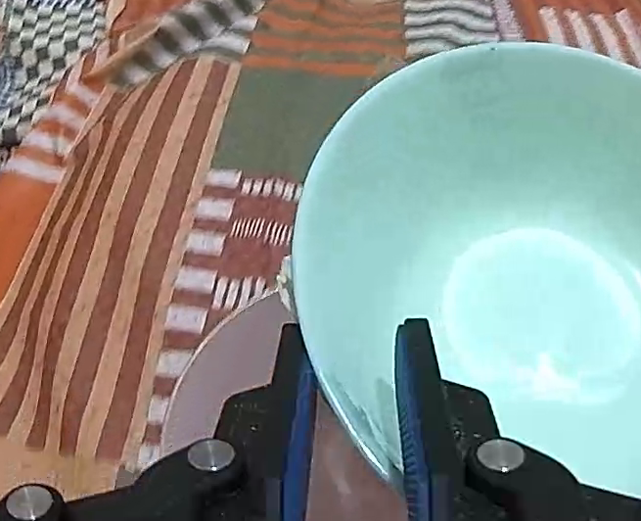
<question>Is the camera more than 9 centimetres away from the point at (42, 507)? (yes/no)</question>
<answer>no</answer>
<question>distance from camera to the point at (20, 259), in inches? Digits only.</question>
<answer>13.7</answer>
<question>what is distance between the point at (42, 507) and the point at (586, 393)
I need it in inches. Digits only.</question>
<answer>5.6</answer>
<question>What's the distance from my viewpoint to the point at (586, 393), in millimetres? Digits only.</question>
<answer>157</answer>
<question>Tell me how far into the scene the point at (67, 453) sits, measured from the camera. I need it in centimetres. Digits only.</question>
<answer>25.8</answer>
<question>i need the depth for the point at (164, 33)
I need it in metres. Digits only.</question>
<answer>0.436</answer>
